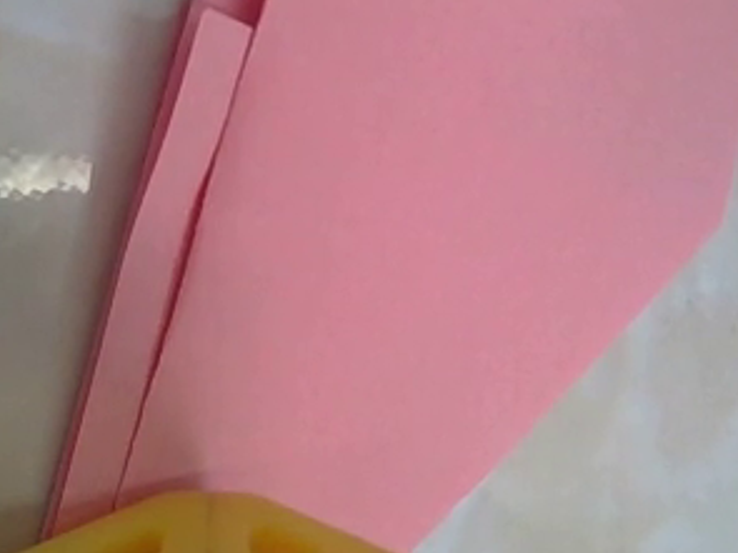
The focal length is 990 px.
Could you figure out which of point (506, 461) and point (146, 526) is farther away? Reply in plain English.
It's point (506, 461).
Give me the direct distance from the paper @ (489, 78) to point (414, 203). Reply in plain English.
roughly 2 cm
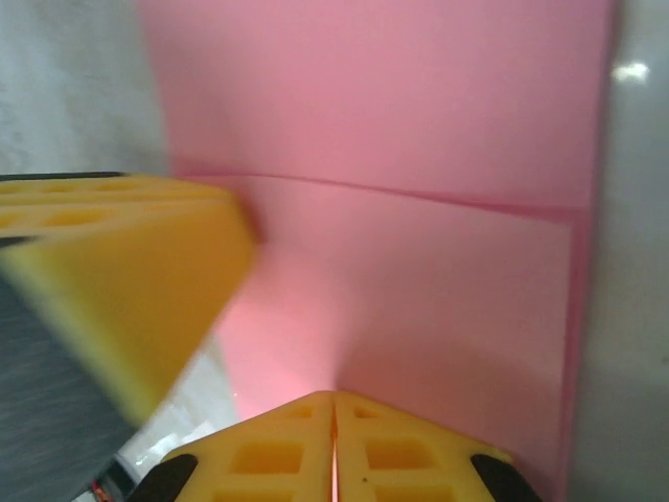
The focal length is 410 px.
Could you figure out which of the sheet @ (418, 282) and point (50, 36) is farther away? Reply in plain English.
It's point (50, 36).
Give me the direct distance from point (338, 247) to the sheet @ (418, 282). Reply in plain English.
roughly 2 cm
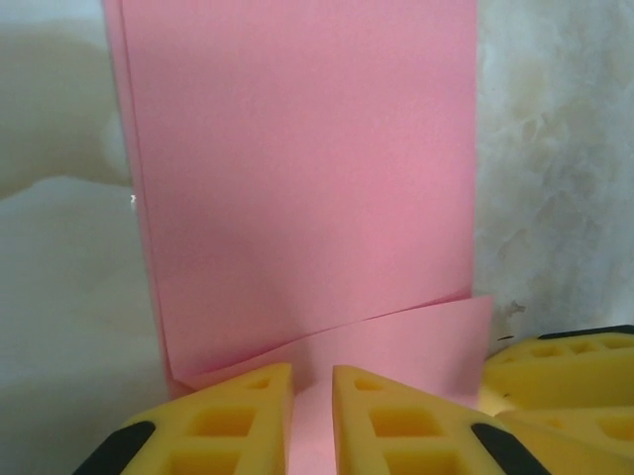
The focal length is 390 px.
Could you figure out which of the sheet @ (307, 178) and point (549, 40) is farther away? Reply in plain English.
It's point (549, 40).
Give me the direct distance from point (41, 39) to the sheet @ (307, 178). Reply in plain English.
roughly 5 cm
